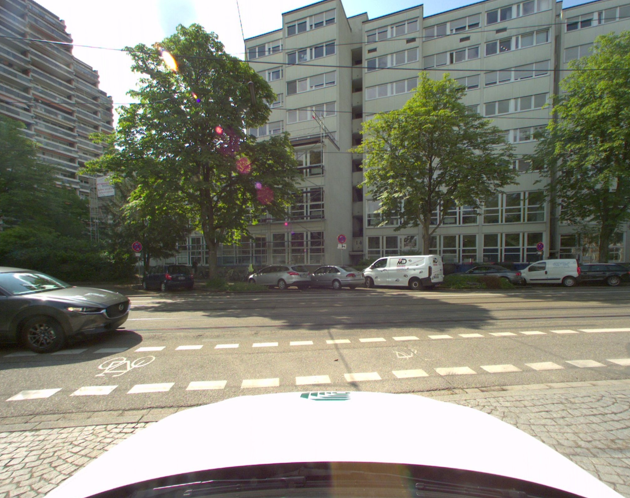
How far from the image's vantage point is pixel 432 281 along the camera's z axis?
16252 mm

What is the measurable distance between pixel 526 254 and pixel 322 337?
29.1m

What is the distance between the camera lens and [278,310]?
31.5ft

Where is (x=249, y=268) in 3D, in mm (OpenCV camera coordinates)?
(-5180, 1530, 24252)

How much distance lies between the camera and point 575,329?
654cm

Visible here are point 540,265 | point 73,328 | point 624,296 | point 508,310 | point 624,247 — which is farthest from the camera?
point 624,247

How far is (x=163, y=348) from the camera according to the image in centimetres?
569

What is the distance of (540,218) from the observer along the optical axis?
91.4ft

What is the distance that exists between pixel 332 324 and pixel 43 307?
18.7ft

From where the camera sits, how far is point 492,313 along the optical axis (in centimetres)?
855

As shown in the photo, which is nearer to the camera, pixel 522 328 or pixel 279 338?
pixel 279 338

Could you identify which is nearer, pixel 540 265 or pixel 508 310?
pixel 508 310

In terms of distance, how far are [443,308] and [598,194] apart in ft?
71.7

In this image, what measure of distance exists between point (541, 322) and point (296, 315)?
20.6 ft

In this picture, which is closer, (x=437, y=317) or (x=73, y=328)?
(x=73, y=328)

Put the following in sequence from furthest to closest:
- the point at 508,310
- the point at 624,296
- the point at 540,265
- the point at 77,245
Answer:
the point at 77,245
the point at 540,265
the point at 624,296
the point at 508,310

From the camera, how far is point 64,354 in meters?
5.40

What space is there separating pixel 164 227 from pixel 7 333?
56.0 ft

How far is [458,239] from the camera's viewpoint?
98.9 feet

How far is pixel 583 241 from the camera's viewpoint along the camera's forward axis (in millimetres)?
27396

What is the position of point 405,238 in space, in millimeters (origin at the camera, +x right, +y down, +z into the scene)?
(10501, -1145, 35544)

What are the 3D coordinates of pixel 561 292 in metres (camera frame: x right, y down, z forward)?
(11.87, 2.08, 14.36)

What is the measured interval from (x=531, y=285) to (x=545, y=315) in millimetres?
15217
